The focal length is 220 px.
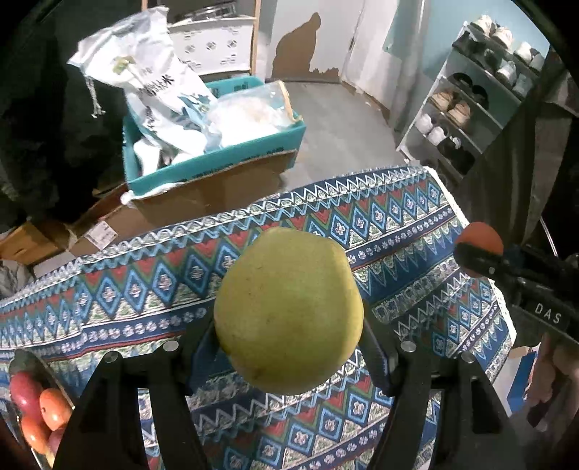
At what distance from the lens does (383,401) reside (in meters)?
0.190

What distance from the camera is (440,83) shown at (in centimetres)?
62.7

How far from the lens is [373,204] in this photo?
0.995 feet

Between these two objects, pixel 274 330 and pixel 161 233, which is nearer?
pixel 274 330

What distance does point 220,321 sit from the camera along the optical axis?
0.277ft

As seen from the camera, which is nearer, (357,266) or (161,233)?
(161,233)

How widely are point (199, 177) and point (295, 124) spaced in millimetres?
206

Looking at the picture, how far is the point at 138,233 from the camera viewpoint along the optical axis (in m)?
0.535

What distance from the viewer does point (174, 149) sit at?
13.82 inches

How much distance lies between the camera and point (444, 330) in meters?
0.241

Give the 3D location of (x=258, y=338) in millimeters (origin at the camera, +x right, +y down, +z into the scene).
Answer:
(-11, 35, 76)

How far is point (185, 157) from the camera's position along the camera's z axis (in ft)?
1.160

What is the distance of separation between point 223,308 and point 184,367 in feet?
0.097

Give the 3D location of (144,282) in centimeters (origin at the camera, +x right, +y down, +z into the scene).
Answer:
(-15.0, 4.0, 19.6)

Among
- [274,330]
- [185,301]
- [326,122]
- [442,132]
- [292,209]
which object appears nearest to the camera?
[274,330]

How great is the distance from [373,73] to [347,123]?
62.4 cm

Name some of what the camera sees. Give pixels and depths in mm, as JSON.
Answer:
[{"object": "white sack", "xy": [145, 80], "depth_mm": 237}]
